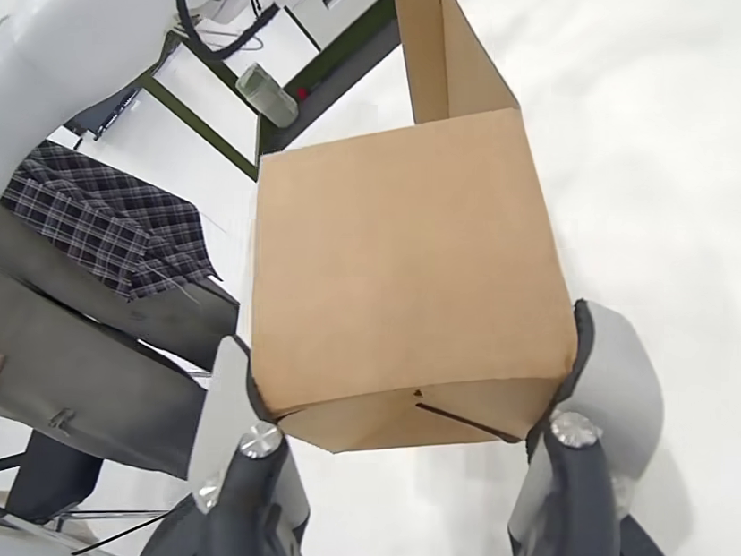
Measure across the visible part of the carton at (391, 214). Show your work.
True span ~ 7.1 cm
Edges: (256, 223), (544, 205)
Apparent span = sqrt((544 - 256)**2 + (223 - 205)**2) = 289 px
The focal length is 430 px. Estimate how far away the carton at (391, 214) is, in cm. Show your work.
Distance from the camera = focal length * true span / apparent span = 430 * 7.1 / 289 = 10.6 cm
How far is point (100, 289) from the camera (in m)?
0.632
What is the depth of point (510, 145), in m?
0.107
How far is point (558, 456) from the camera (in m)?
0.078
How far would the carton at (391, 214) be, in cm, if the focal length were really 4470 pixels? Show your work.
Distance from the camera = focal length * true span / apparent span = 4470 * 7.1 / 289 = 109.8 cm
